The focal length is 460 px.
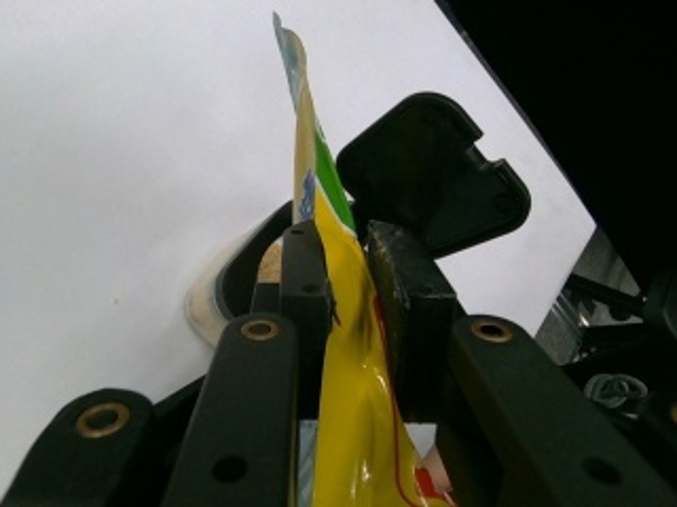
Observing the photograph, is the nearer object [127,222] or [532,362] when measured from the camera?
[532,362]

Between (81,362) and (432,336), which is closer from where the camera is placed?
(432,336)

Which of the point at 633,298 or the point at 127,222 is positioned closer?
the point at 127,222

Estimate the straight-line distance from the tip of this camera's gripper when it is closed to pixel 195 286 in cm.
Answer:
17.7

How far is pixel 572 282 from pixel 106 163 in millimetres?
1399

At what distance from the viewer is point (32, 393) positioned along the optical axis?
8.62 inches

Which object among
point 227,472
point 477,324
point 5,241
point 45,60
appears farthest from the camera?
point 45,60

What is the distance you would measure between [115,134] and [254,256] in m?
0.13

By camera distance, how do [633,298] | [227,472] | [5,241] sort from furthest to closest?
1. [633,298]
2. [5,241]
3. [227,472]

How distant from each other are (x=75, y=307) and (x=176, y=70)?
164 millimetres

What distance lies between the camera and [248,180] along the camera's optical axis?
0.30 meters

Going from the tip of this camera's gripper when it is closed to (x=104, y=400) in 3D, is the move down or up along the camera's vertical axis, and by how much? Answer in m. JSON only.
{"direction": "down", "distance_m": 0.018}

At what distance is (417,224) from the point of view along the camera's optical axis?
8.85 inches

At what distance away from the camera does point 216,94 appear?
1.001 feet

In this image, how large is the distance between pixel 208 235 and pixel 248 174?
0.05 meters

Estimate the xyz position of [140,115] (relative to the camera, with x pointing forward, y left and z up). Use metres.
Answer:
(0.276, 0.123, 0.086)

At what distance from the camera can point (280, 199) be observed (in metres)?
0.32

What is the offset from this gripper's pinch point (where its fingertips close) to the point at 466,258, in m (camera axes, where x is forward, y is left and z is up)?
(0.281, -0.105, -0.002)

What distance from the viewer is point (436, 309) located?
83mm

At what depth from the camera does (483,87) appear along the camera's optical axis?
0.45 m

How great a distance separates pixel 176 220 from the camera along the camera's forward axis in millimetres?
275

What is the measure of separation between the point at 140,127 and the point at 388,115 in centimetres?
16.4

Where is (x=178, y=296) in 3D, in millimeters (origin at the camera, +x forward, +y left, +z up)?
(267, 95, -26)

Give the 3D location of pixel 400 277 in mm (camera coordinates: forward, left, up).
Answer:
(89, -12, -5)

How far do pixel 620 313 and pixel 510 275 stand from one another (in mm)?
1182

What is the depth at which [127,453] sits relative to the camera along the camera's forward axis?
0.170ft

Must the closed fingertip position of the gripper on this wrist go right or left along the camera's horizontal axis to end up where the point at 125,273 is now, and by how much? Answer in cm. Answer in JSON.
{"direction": "left", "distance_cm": 12.2}
